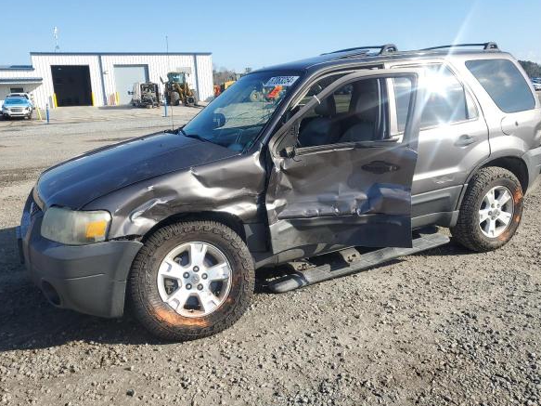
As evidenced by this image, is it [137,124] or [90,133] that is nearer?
[90,133]

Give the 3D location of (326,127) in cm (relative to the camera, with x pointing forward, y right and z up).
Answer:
(395, 47, 63)

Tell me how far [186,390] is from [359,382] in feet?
3.31

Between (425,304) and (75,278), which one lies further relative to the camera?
(425,304)

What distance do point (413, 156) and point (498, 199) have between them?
58.7 inches

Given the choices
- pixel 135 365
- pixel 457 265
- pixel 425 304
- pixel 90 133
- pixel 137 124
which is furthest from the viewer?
pixel 137 124

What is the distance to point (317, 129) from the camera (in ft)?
12.9

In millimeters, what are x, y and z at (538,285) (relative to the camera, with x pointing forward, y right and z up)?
(3937, 2230, -686)

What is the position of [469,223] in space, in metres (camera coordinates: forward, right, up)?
(4.47, 1.88, -0.19)

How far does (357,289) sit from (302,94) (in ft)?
5.51

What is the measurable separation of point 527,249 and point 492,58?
194 centimetres

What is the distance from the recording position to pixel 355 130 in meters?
3.94

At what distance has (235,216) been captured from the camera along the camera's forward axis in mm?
3393

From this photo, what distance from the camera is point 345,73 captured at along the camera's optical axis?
12.7 ft

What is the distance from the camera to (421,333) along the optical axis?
330 centimetres

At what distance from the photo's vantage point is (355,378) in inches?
111

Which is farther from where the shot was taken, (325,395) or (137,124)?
(137,124)

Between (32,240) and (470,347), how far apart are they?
3017 mm

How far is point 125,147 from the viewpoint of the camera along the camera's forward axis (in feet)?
13.5

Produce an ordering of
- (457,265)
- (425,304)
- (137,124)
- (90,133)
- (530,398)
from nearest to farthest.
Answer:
(530,398) < (425,304) < (457,265) < (90,133) < (137,124)

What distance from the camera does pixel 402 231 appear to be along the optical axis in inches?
147

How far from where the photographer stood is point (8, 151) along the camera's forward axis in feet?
46.0

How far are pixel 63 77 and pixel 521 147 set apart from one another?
5722 centimetres
